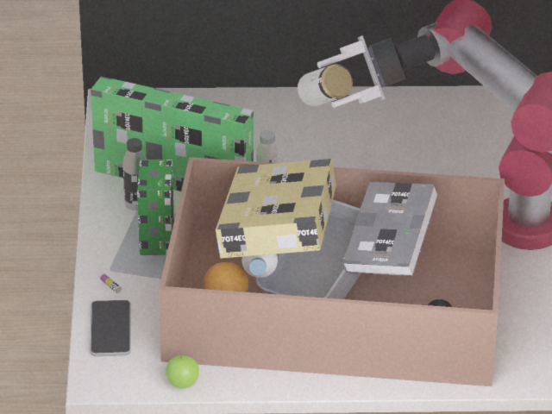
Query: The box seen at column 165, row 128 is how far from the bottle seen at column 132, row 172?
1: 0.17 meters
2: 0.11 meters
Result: 2
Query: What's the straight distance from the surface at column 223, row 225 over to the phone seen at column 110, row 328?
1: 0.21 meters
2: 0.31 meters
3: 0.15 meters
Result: 2
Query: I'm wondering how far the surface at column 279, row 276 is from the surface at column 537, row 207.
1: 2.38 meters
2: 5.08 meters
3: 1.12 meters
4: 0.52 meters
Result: 4
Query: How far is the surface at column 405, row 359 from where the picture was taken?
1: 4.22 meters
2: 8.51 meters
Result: 1
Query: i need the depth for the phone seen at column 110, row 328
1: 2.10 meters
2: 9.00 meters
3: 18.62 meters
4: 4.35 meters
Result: 4
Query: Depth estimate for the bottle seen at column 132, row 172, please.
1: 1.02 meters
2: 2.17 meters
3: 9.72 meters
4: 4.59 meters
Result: 4
